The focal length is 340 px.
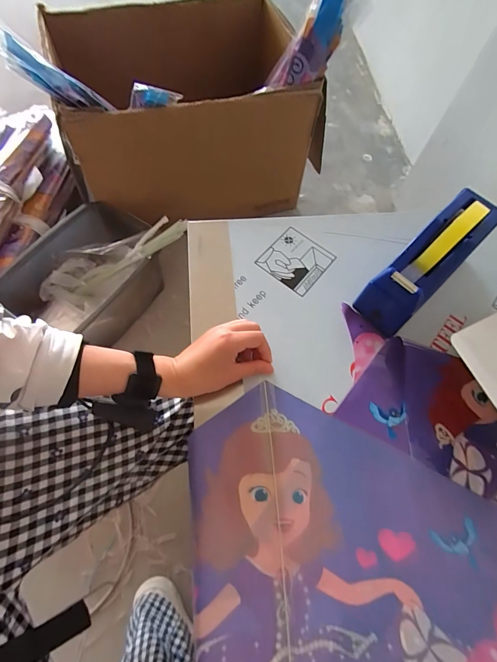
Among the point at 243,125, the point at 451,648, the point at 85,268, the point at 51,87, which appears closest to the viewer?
the point at 451,648

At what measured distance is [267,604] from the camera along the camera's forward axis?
334mm

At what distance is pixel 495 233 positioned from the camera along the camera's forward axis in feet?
1.955

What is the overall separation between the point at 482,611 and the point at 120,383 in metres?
0.444

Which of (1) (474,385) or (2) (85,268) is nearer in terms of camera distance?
(1) (474,385)

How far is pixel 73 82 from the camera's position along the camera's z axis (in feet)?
2.215

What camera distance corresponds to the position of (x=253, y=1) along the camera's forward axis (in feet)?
2.977

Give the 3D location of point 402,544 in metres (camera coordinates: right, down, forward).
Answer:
(0.167, 0.231, 0.356)

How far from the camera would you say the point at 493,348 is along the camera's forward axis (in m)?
0.363

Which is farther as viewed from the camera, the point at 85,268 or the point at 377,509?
the point at 85,268

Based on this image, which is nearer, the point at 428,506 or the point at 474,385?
the point at 428,506

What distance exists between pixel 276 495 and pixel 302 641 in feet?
0.425

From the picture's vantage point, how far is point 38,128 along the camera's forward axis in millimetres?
969

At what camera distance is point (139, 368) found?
363mm

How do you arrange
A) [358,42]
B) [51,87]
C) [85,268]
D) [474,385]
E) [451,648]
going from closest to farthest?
[451,648], [474,385], [51,87], [85,268], [358,42]

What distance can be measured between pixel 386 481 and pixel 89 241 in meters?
0.870

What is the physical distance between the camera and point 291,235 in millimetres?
529

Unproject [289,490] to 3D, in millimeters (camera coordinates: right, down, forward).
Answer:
(46, 181, 376)

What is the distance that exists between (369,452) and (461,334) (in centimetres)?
17.3

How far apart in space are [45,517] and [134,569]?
0.491 metres

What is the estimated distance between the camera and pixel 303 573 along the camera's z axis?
0.344 m

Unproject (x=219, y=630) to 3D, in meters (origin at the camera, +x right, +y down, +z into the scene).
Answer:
(-0.028, 0.292, 0.322)

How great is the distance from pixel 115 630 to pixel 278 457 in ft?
1.968
